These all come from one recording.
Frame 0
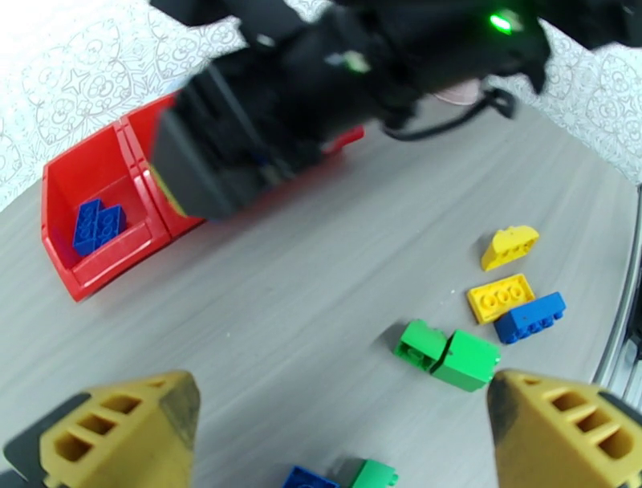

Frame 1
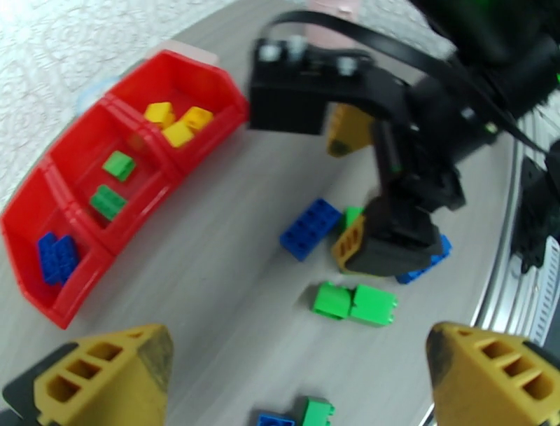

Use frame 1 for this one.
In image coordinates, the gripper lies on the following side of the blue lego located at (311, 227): left.
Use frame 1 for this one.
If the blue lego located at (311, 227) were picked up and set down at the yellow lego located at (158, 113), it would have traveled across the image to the left.
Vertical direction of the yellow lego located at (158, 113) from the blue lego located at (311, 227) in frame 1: up
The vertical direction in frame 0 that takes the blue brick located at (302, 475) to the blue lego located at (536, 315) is up.
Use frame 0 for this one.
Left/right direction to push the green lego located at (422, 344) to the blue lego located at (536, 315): right.
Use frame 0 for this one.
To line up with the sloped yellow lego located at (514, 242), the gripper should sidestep right.
